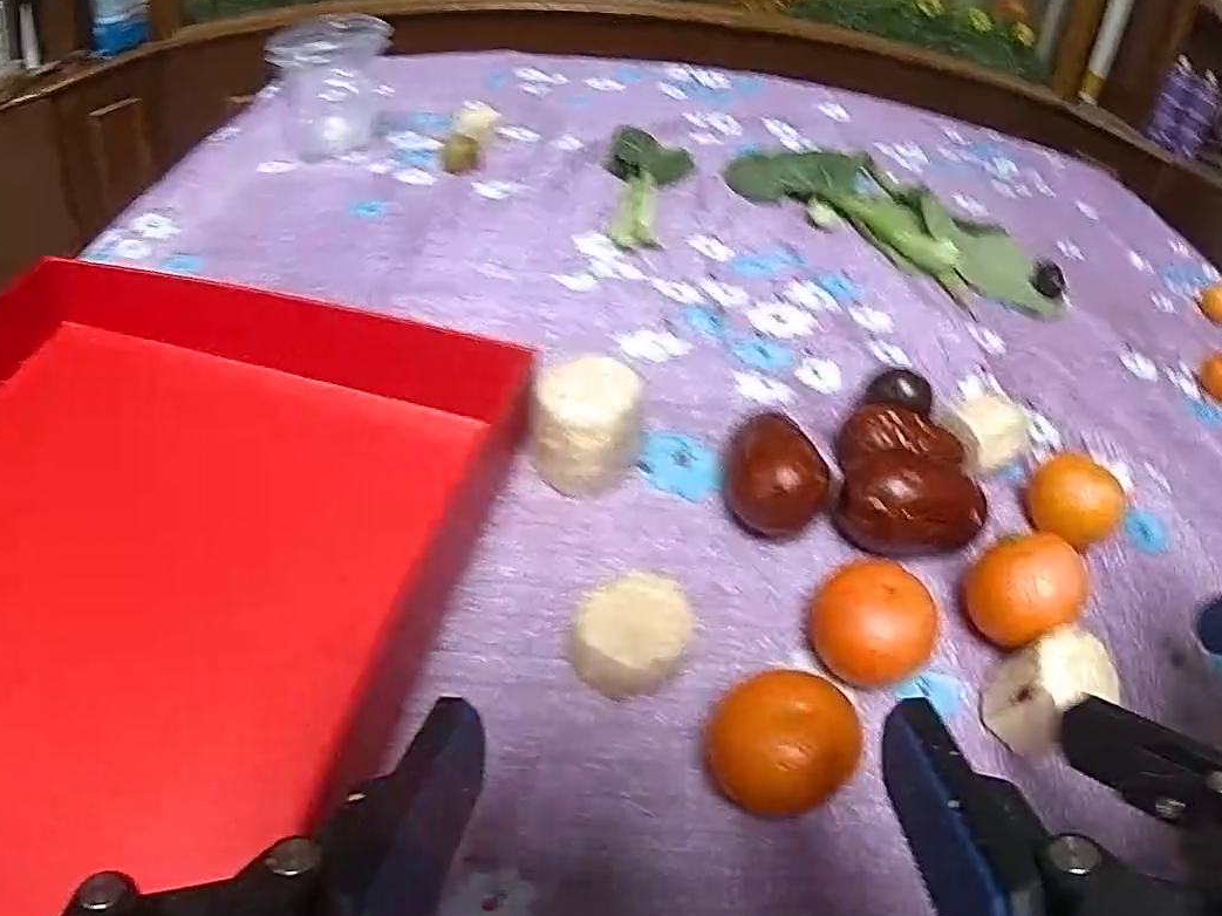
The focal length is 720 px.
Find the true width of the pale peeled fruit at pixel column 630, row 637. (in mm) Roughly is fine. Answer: 27
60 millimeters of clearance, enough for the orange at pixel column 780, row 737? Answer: Yes.
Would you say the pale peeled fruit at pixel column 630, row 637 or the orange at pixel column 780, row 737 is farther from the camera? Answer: pale peeled fruit
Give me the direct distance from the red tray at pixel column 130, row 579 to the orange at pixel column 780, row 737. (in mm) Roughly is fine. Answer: 182
